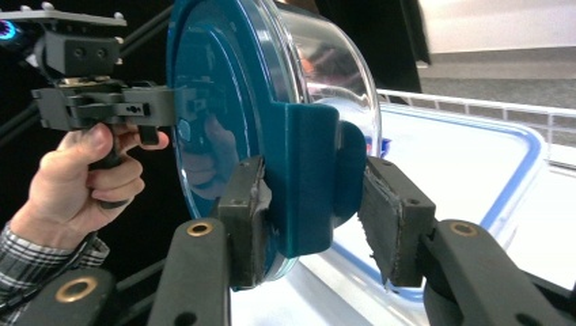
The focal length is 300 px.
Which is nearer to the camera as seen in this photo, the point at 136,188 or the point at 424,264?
the point at 424,264

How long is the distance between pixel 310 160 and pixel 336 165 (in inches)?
0.41

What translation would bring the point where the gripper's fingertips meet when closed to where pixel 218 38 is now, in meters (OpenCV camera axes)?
(-0.037, -0.059, 0.007)

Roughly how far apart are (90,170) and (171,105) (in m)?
0.114

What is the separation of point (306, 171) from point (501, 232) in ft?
0.383

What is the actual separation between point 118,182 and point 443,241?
0.256 meters

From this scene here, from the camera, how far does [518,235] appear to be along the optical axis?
1.212 ft

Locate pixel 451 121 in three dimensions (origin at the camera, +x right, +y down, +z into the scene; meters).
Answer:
(0.111, -0.028, 0.197)

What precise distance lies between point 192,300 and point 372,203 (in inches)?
2.31

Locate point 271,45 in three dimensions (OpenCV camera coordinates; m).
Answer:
(-0.005, -0.038, 0.094)

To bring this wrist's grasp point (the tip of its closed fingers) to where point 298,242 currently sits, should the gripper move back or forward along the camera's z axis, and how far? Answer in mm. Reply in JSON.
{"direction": "back", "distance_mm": 21}

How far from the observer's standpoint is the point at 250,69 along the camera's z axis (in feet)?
0.324

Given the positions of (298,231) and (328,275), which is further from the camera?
(328,275)

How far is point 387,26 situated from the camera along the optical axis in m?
1.434

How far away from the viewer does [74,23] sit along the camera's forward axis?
0.708 ft

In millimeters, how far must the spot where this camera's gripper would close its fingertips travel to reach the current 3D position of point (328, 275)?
377

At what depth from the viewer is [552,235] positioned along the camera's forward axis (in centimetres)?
35.4

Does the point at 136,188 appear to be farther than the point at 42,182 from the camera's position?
Yes

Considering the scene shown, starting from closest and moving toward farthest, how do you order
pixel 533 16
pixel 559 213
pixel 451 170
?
pixel 451 170 → pixel 559 213 → pixel 533 16

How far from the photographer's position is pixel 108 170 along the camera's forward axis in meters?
0.246

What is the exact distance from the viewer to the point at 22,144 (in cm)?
86.3

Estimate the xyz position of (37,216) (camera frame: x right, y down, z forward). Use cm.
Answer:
(-20.9, 4.4, 24.5)

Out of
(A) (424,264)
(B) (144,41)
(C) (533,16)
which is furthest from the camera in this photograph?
(C) (533,16)

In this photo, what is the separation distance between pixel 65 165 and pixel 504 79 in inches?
71.56

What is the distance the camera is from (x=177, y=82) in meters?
0.191

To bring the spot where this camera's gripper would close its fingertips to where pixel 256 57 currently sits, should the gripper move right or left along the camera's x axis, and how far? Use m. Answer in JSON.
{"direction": "left", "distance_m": 0.019}

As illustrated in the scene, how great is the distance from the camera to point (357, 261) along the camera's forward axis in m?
0.160
